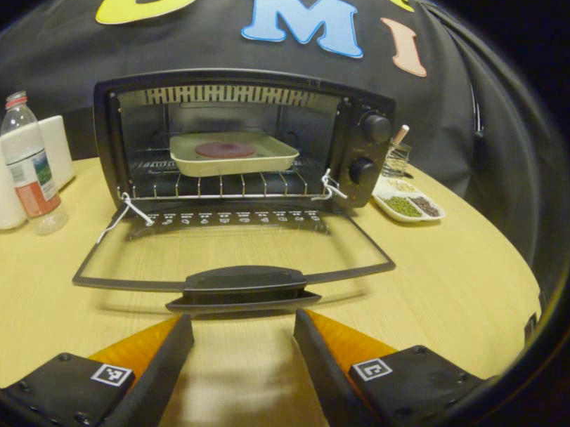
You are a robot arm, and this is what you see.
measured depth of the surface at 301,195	0.288 meters.
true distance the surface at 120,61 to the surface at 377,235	0.686 meters.
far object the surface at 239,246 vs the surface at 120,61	The surface at 120,61.
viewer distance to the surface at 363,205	0.337 meters.
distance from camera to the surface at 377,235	0.310 meters.
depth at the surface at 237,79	0.182 meters.
